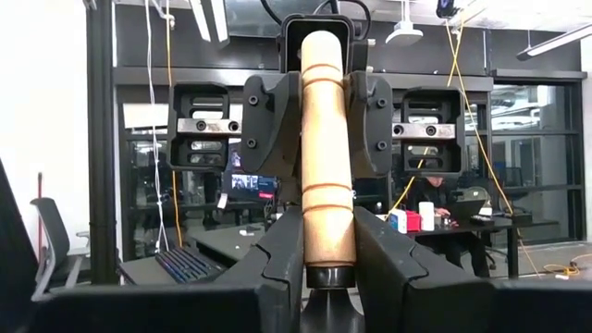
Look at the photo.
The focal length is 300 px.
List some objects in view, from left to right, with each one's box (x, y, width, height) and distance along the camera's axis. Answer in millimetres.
gray office chair: [31, 198, 59, 104], 2218 mm
black computer keyboard: [155, 248, 69, 36], 1226 mm
white plastic bottle: [419, 202, 16, 29], 2409 mm
laptop: [447, 200, 39, 25], 2661 mm
black computer keyboard: [470, 215, 25, 11], 2613 mm

